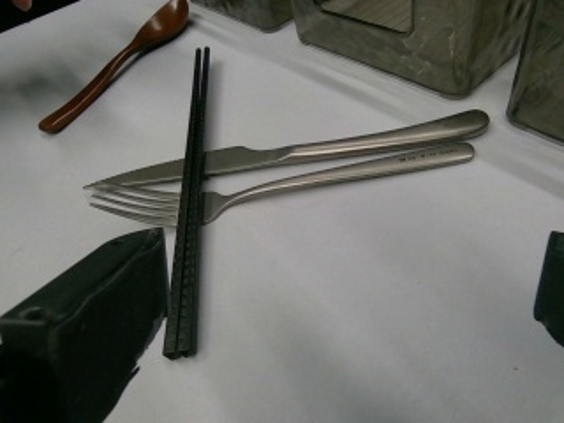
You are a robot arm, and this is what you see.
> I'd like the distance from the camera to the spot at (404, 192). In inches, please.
7.1
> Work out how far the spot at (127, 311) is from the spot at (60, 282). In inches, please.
0.5
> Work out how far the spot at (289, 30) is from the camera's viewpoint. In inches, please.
12.6
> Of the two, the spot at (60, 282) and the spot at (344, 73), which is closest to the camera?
spot at (60, 282)
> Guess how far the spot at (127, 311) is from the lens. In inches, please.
2.8
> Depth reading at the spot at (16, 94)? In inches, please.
14.3
